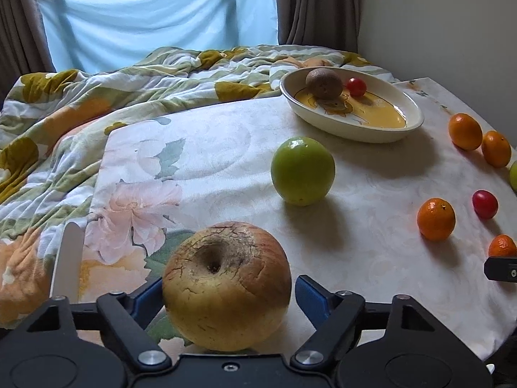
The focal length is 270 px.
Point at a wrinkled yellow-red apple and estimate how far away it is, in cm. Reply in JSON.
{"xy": [227, 285], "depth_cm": 11.2}
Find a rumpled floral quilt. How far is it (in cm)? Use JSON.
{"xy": [16, 170], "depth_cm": 62.1}
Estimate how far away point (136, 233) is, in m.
0.213
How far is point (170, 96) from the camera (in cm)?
71.4
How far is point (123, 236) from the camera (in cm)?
21.2
